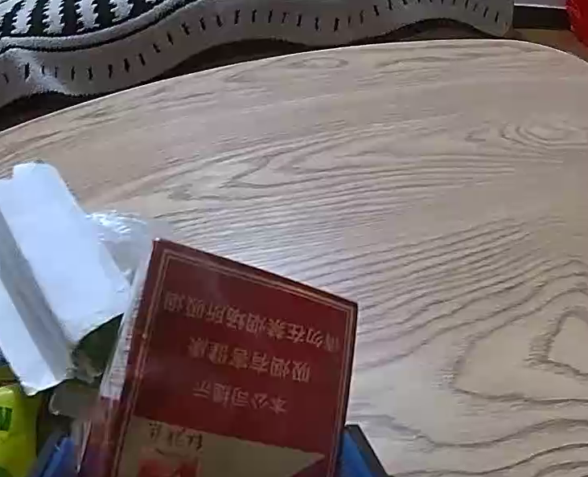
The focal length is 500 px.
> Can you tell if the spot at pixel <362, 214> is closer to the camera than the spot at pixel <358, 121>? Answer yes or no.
Yes
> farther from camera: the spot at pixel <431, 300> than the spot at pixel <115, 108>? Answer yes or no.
No
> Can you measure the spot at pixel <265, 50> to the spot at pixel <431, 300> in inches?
Estimated: 29.8 inches.
